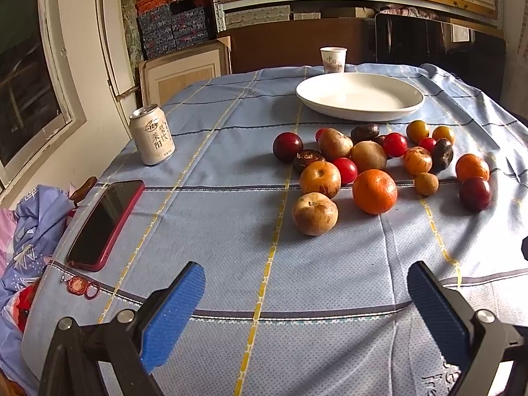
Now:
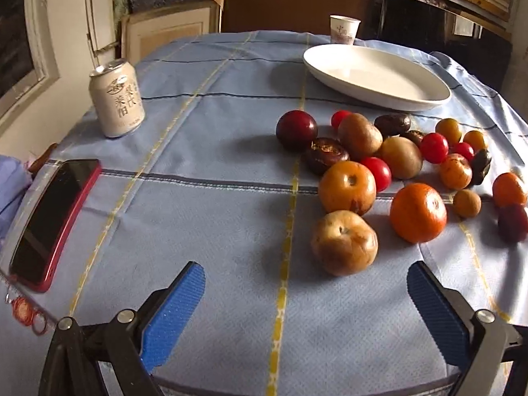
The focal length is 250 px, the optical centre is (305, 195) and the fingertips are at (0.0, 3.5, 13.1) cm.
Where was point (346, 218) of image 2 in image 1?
[314, 196]
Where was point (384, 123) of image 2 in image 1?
[357, 133]
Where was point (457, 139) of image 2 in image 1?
[425, 136]
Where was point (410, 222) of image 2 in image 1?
[365, 197]
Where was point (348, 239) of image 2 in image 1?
[312, 207]
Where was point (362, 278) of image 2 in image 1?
[330, 238]
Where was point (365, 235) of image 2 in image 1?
[325, 204]
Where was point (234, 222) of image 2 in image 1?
[243, 211]
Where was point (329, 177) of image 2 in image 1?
[305, 173]
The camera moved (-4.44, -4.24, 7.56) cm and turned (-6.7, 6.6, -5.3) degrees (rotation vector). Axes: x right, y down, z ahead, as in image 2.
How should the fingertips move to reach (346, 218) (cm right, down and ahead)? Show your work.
Match in image 1: (314, 196)
Lens distortion: small
Corrected for the turn = (314, 196) rotated by (6.7, -6.6, 5.3) degrees = (286, 166)
Shift in x = 286 - 346 = -60 px
Pixels from centre = 286 - 305 = -19 px
Depth = (focal length * move right - pixels from centre * move ahead) / shift = (250 * (-4.44) - (-19) * 7.56) / (-60) = (-1110 - (-143.64)) / (-60) = -966.36 / (-60) = 16.1 cm
Right of the camera = (x - centre x) * depth / focal length = (346 - 305) * 16.1 / 250 = 2.6 cm
Down from the camera = (y - centre y) * depth / focal length = (218 - 195) * 16.1 / 250 = 1.5 cm
From the fingertips = (right, down, depth) - fingertips = (2.6, 1.5, 16.1) - (0.0, 3.5, 13.1) = (2.6, -2.0, 3.0) cm
Between the fingers? no
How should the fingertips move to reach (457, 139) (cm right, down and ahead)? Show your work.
Match in image 1: (425, 136)
Lens distortion: too large to triangulate
Depth: about 27.2 cm
Right of the camera: about 19.6 cm
Down from the camera: about -7.1 cm
From the fingertips = (right, down, depth) - fingertips = (19.6, -7.1, 27.2) - (0.0, 3.5, 13.1) = (19.6, -10.6, 14.1) cm
Between the fingers? no
